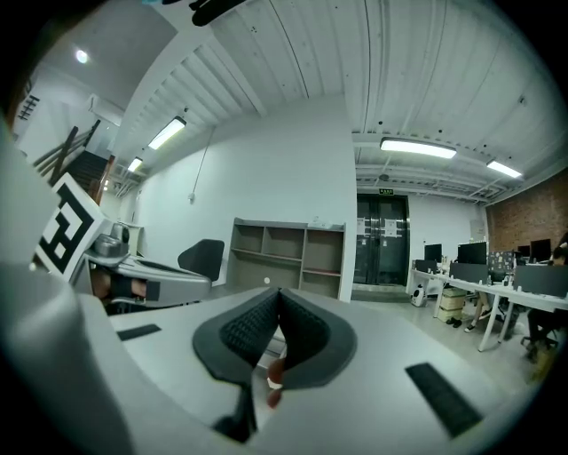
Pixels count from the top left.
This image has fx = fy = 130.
Q1. What is the depth value of point (350, 256)?
A1. 0.84 m

Q2. does point (185, 157) sit closer to the lens than point (240, 309) does
A2. no

Q3. need distance point (393, 161) to point (240, 309)
A3. 3.02 m

Q4. Does point (179, 161) lie farther from the camera than point (358, 127)?
A4. yes

